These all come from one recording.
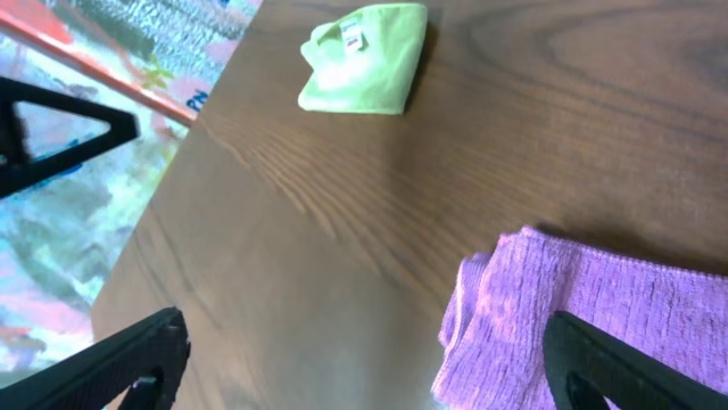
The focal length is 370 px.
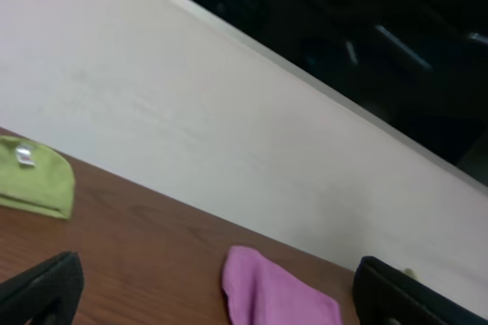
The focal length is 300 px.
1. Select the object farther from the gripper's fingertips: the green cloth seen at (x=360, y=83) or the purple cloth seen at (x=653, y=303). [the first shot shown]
green cloth
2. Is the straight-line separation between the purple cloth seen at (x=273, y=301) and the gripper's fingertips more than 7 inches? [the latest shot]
yes
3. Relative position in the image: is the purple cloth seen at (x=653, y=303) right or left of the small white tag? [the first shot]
right
